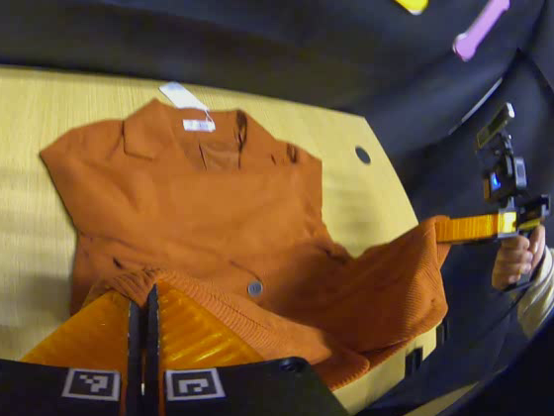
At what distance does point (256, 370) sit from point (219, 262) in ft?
1.014

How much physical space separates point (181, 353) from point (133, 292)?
0.048 meters

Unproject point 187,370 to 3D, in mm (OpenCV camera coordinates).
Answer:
(-19, 51, 74)

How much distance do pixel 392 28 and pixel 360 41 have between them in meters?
0.065

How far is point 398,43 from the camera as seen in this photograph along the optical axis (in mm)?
454

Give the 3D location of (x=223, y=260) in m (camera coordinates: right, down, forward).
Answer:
(-0.063, 0.073, 0.385)

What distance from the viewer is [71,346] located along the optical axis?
0.078 m

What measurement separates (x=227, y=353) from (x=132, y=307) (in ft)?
0.153

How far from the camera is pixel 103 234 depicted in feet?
0.977

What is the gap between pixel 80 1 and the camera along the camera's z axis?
0.212 metres

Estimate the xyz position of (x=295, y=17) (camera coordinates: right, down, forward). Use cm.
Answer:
(4.7, -26.7, 34.4)

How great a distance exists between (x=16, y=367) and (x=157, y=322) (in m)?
0.057

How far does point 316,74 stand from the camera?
0.516 m

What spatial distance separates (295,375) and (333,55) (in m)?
0.513

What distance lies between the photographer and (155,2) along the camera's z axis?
0.831ft

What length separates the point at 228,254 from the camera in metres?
0.393

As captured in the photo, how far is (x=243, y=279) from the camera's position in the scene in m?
0.394

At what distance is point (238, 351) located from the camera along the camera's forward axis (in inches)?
3.81
